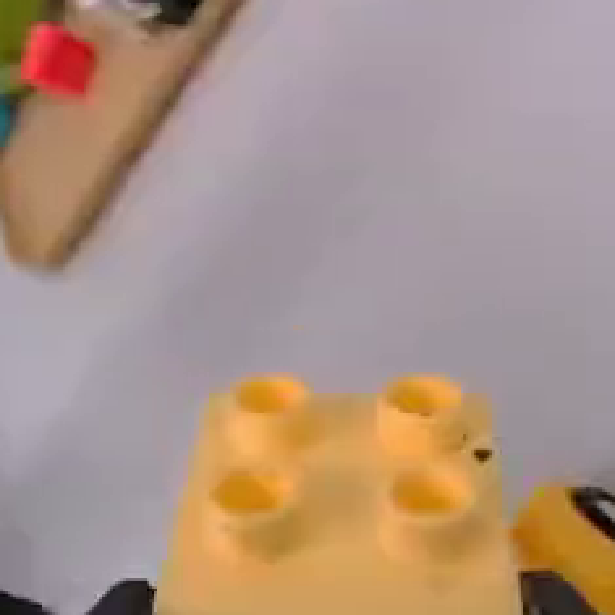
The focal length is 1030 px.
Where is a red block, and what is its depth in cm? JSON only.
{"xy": [58, 64], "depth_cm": 56.0}
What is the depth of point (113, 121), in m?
0.538
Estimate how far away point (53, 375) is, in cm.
50.9
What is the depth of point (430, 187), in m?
0.361
